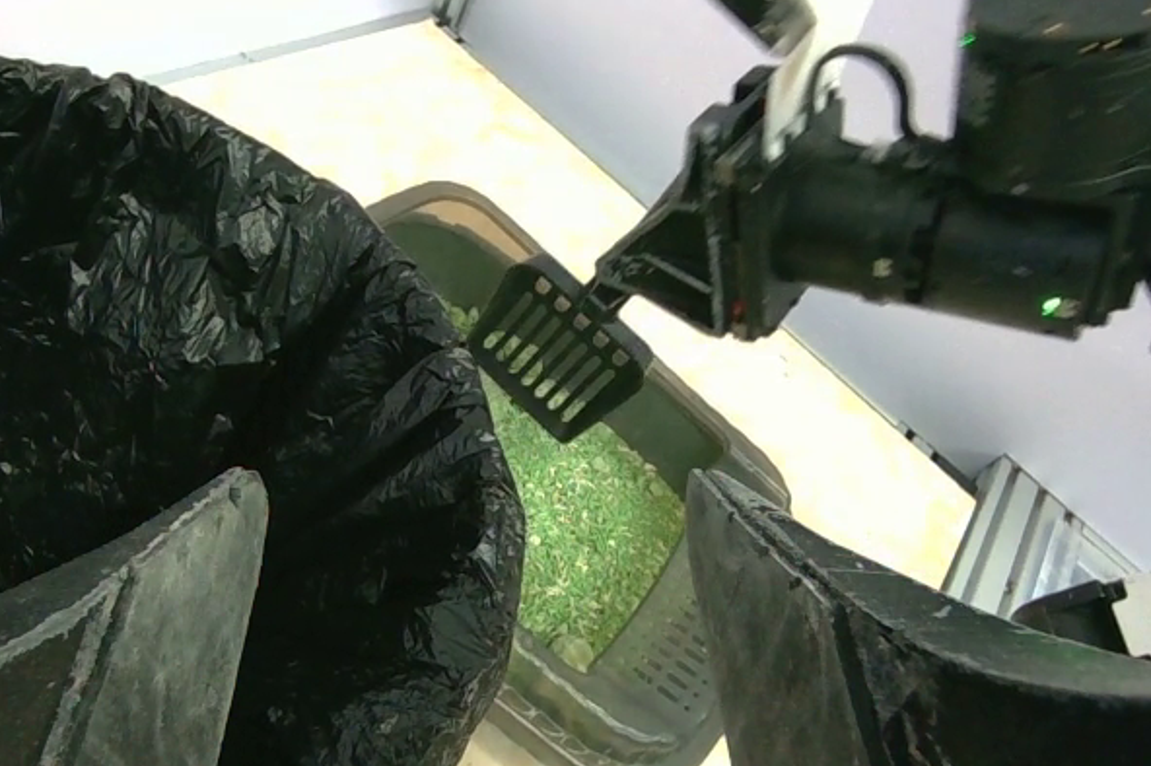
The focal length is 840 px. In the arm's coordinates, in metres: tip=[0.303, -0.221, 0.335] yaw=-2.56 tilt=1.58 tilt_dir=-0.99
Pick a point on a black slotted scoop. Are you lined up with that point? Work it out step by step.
Black slotted scoop: pixel (558, 347)
Where the gripper would land if lowered vertically: (393, 624)
Offset right in the picture ≈ 0.113 m
Offset up in the picture ≈ 0.238 m
Picture right, in the arm's axes = (cos(yaw), sin(yaw)) = (cos(-2.56), sin(-2.56)) = (-0.836, -0.549)
Picture up, in the arm's axes = (-sin(yaw), cos(yaw)) = (0.549, -0.836)
Move = offset right × picture right + offset up × picture up = 0.113 × (-0.836, -0.549) + 0.238 × (0.549, -0.836) = (0.036, -0.261) m
Goal = tip + move = (0.303, -0.221) + (0.036, -0.261) = (0.339, -0.482) m
Distance to move = √(0.036² + (-0.261)²) = 0.263 m
Lined up (within 0.02 m)? 0.263 ≥ 0.02, so no
